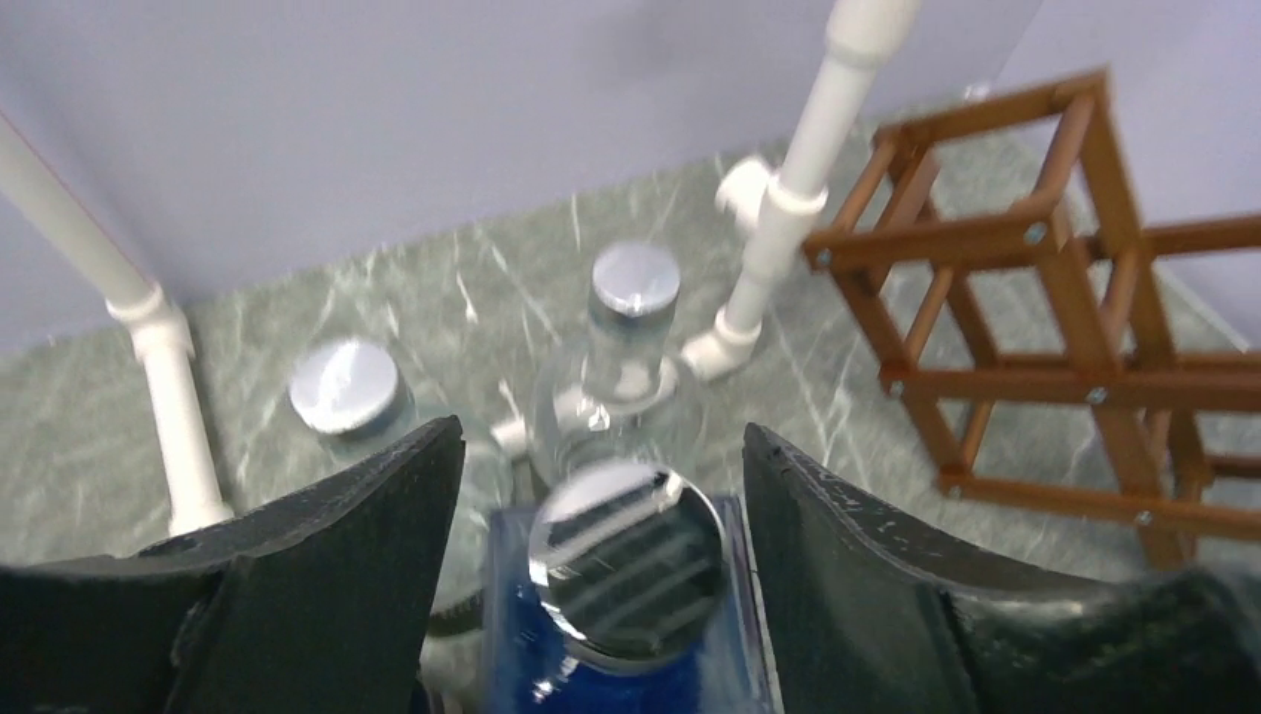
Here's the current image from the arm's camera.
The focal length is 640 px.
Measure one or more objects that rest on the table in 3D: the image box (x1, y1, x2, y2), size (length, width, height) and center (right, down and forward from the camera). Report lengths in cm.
1. clear glass bottle: [526, 241, 703, 492]; [8.8, 5.0, 23.7]; [-0.7, 3.8, 33.0] cm

